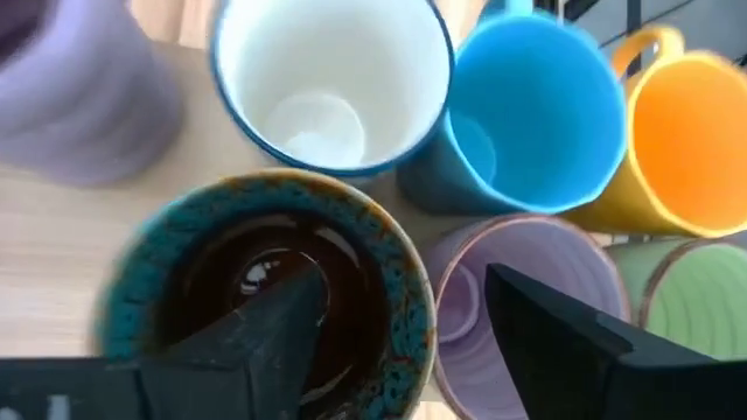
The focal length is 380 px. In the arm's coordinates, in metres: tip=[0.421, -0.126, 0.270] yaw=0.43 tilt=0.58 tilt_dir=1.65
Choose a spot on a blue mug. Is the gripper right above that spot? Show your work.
Blue mug: at (543, 105)
Where the gripper would land: (341, 277)
Offset right in the image ~ 0.095 m
Offset up in the image ~ 0.090 m
Image right, in the arm's axes = (cos(yaw), sin(yaw)) = (cos(0.43), sin(0.43)) = (0.909, 0.417)
Image up, in the arm's axes = (-sin(yaw), cos(yaw)) = (-0.417, 0.909)
Move = offset right * image right + offset up * image up = 0.095 * (0.909, 0.417) + 0.090 * (-0.417, 0.909) = (0.049, 0.121) m
New position = tip + move = (0.421, -0.126) + (0.049, 0.121) = (0.470, -0.005) m
Length of the move = sqrt(0.049**2 + 0.121**2) = 0.131 m
Lined up (within 0.02 m)? 0.131 >= 0.02, so no
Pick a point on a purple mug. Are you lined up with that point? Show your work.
Purple mug: at (560, 260)
Where the gripper would land: (341, 277)
Offset right in the image ~ 0.084 m
Offset up in the image ~ 0.008 m
Image right, in the arm's axes = (cos(yaw), sin(yaw)) = (cos(0.43), sin(0.43)) = (0.909, 0.417)
Image up, in the arm's axes = (-sin(yaw), cos(yaw)) = (-0.417, 0.909)
Move = offset right * image right + offset up * image up = 0.084 * (0.909, 0.417) + 0.008 * (-0.417, 0.909) = (0.073, 0.042) m
New position = tip + move = (0.421, -0.126) + (0.073, 0.042) = (0.494, -0.084) m
Length of the move = sqrt(0.073**2 + 0.042**2) = 0.084 m
Lined up (within 0.02 m)? 0.084 >= 0.02, so no
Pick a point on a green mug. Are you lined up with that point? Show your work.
Green mug: at (700, 309)
Where the gripper would land: (341, 277)
Offset right in the image ~ 0.155 m
Offset up in the image ~ -0.015 m
Image right, in the arm's axes = (cos(yaw), sin(yaw)) = (cos(0.43), sin(0.43)) = (0.909, 0.417)
Image up, in the arm's axes = (-sin(yaw), cos(yaw)) = (-0.417, 0.909)
Move = offset right * image right + offset up * image up = 0.155 * (0.909, 0.417) + (-0.015) * (-0.417, 0.909) = (0.147, 0.051) m
New position = tip + move = (0.421, -0.126) + (0.147, 0.051) = (0.568, -0.075) m
Length of the move = sqrt(0.147**2 + 0.051**2) = 0.156 m
Lined up (within 0.02 m)? 0.156 >= 0.02, so no
